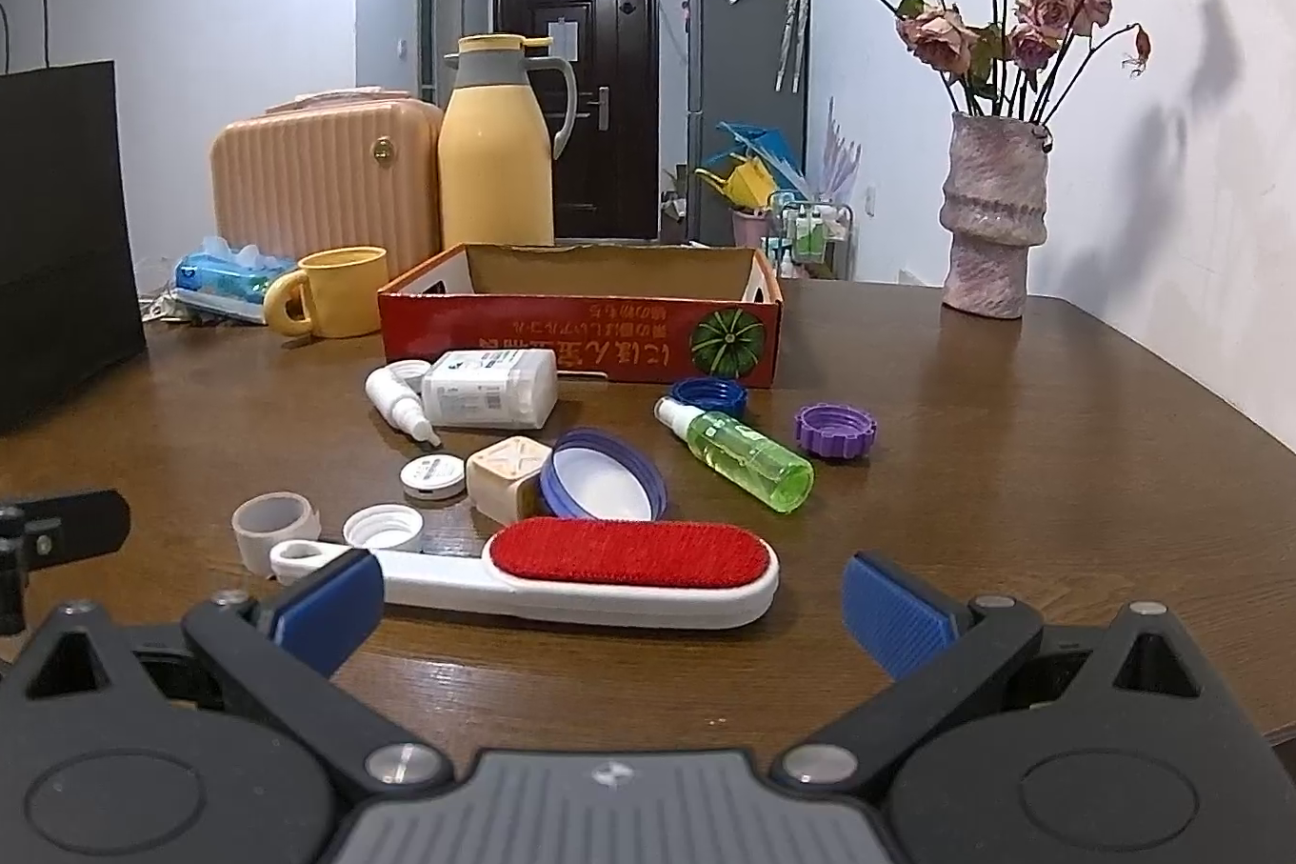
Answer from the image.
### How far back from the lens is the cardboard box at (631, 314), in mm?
About 542 millimetres.

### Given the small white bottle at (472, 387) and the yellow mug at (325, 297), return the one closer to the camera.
The small white bottle.

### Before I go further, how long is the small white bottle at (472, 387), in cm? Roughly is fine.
Approximately 9 centimetres.

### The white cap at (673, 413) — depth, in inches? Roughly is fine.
About 18 inches from the camera.

